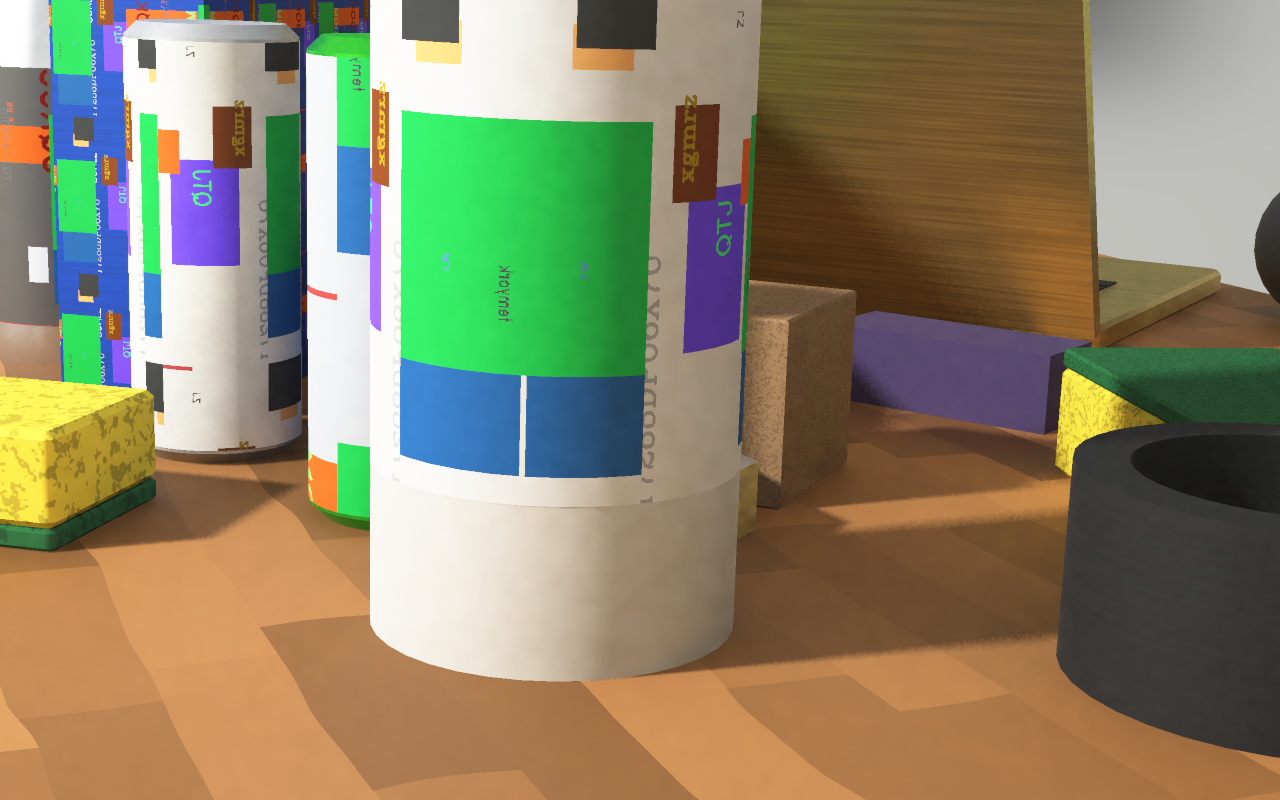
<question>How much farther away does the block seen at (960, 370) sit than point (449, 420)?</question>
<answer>~26.8 cm</answer>
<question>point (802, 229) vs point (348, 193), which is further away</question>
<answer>Point (802, 229)</answer>
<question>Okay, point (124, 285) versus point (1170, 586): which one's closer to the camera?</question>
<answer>Point (1170, 586)</answer>
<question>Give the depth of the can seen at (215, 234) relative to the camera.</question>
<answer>~57.6 cm</answer>
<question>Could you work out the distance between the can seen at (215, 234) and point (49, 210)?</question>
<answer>~17.0 cm</answer>
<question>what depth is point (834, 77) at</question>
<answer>~80.7 cm</answer>
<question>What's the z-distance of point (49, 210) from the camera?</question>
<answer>~71.6 cm</answer>
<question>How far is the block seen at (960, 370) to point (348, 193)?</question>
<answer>~26.4 cm</answer>
